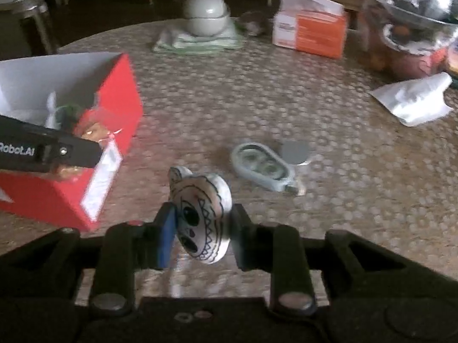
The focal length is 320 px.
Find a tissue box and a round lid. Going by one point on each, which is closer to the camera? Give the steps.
Tissue box: pixel (308, 23), depth ≈ 51.3 cm
Round lid: pixel (200, 6), depth ≈ 56.6 cm
Comparison: 51.3 < 56.6
Closer to the camera: tissue box
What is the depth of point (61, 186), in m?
0.274
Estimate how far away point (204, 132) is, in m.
0.435
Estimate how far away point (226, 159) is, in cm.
39.8
